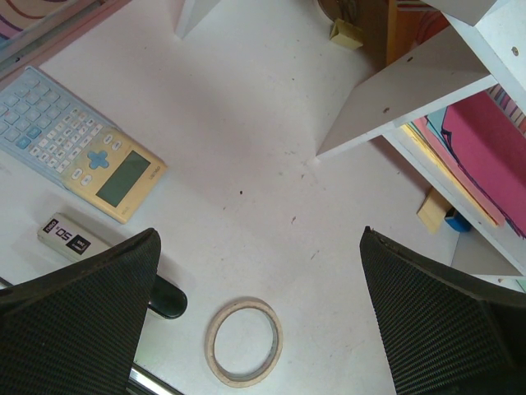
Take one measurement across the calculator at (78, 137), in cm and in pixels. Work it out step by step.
True size ≈ 8.1 cm
Edge pixels: (50, 179), (96, 112)
Size in the image = √((96 - 50)² + (179 - 112)²) = 81 px
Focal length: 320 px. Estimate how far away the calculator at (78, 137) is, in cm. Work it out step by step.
Depth = focal length × true size / size in the image = 320 × 8.1 / 81 = 32.0 cm
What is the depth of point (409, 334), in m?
0.10
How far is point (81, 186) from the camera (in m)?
0.31
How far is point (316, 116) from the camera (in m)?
0.48
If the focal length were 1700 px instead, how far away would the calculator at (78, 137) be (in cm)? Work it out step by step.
Depth = focal length × true size / size in the image = 1700 × 8.1 / 81 = 170.0 cm
